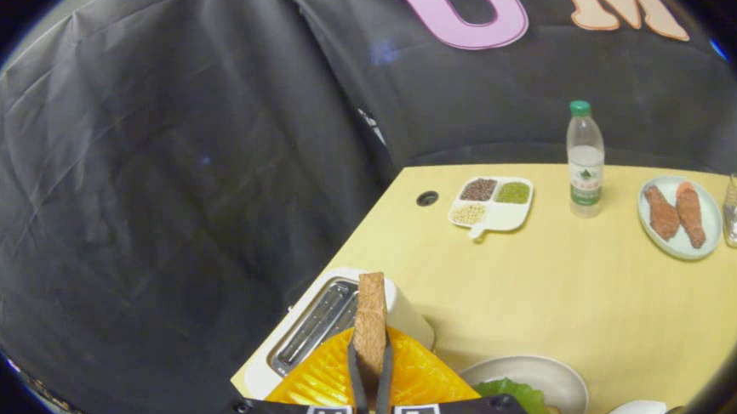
<question>the spot at pixel (393, 124) vs the toaster at (324, 314), which is further away</question>
<answer>the spot at pixel (393, 124)</answer>
<question>Compute the depth of the spot at pixel (244, 314) in camera coordinates. No need to be exact.</question>
<answer>70 centimetres</answer>
<question>Which is closer to the camera if you compare the spot at pixel (252, 409) and the spot at pixel (174, 142)?</question>
<answer>the spot at pixel (252, 409)</answer>
